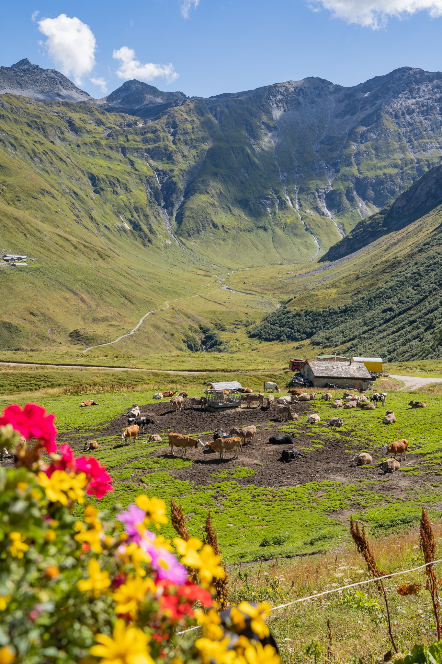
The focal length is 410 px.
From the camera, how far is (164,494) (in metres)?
25.1

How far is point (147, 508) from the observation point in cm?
256

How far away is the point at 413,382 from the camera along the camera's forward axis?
229 ft

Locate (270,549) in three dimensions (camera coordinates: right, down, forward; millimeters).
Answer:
(2246, 9778, 18672)

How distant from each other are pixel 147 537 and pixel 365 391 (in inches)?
2621

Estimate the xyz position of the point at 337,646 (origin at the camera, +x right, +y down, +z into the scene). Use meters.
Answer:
(2.34, 6.31, 8.34)

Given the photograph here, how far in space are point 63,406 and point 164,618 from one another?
175ft

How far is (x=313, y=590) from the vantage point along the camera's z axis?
12.6 m

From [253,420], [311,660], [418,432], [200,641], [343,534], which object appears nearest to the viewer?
[200,641]

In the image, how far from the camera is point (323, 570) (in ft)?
47.1

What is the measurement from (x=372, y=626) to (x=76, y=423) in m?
38.1

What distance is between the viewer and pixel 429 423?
39719 mm

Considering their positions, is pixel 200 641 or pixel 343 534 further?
pixel 343 534

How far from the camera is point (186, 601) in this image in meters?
2.37

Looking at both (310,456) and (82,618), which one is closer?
(82,618)

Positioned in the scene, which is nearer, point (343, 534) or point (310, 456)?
point (343, 534)

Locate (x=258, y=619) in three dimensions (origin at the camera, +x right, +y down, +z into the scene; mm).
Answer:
(204, 1560, 2250)

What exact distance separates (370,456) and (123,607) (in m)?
33.5

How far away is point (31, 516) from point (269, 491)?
26.6 meters

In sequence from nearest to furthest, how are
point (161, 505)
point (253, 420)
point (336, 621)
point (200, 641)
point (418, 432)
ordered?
1. point (200, 641)
2. point (161, 505)
3. point (336, 621)
4. point (418, 432)
5. point (253, 420)

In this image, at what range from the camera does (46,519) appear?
8.37 ft

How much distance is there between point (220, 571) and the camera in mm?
2354

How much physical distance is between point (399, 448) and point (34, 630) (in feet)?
109
